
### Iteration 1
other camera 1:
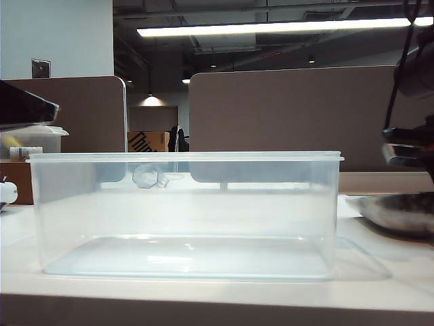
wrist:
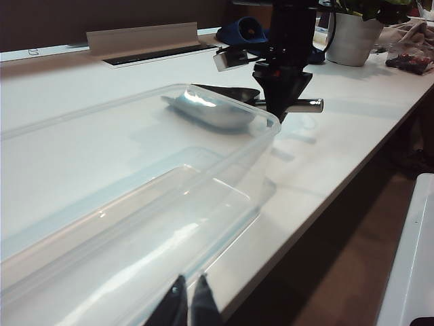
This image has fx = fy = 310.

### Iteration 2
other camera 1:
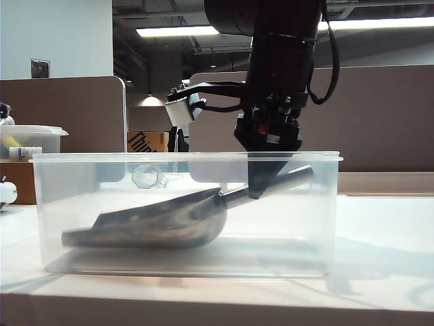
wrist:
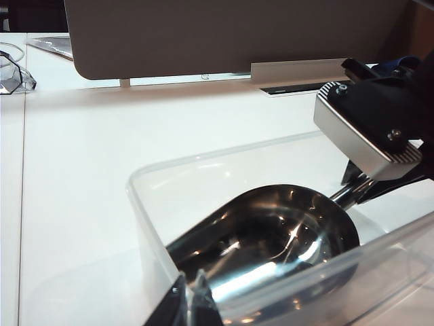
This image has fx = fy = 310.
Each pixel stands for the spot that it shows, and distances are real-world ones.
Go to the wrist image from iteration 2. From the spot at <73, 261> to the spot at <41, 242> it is 4.3cm.
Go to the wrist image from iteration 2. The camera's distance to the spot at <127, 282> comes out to 26.7cm.
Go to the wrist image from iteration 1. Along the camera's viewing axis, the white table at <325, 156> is 45.4cm out.
